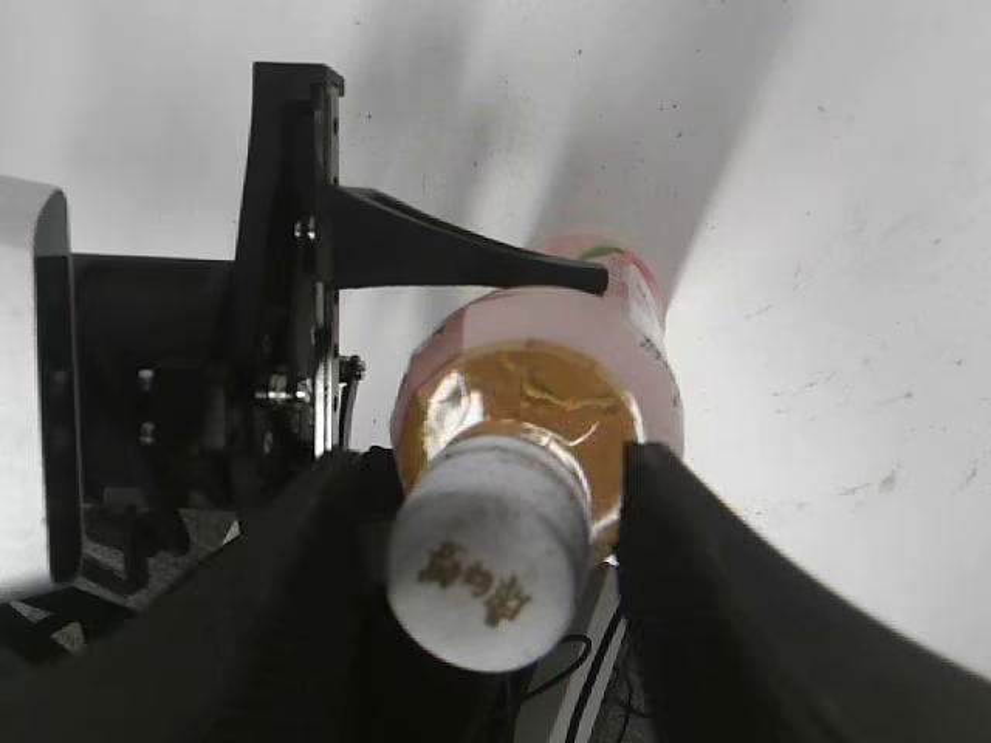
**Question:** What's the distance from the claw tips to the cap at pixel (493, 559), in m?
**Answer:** 0.019 m

